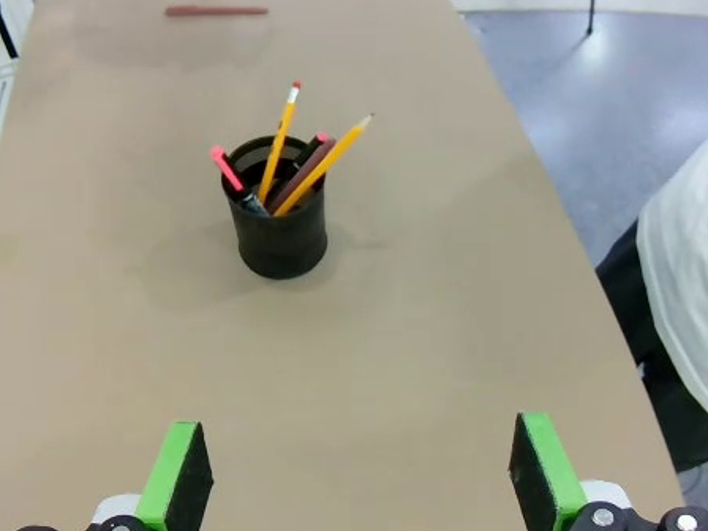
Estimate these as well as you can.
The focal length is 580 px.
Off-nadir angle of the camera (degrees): 30
